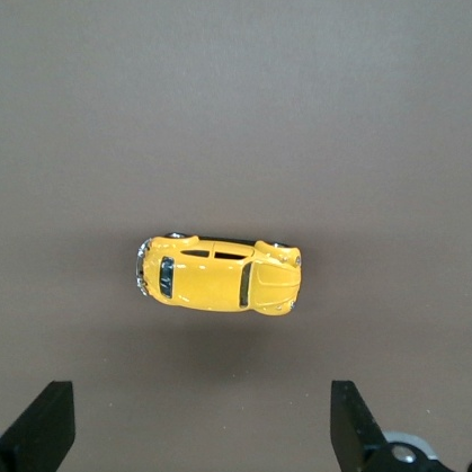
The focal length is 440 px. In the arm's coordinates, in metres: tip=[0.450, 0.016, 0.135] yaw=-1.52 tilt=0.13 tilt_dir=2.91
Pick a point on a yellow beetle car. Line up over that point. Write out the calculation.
Yellow beetle car: at (206, 274)
Spot straight below the gripper: (220, 287)
Gap right in the picture: about -0.009 m
Gap up in the picture: about 0.008 m
Picture right, in the arm's axes = (cos(yaw), sin(yaw)) = (cos(-1.52), sin(-1.52)) = (0.051, -0.999)
Picture up, in the arm's axes = (-sin(yaw), cos(yaw)) = (0.999, 0.051)
Move = gap right * picture right + gap up * picture up = -0.009 * (0.051, -0.999) + 0.008 * (0.999, 0.051) = (0.008, 0.009) m
Target = tip + move = (0.450, 0.016) + (0.008, 0.009) = (0.458, 0.025) m
Distance to move = sqrt(0.008^2 + 0.009^2) = 0.012 m
Already lined up (within 0.02 m)? 0.012 < 0.02, so yes
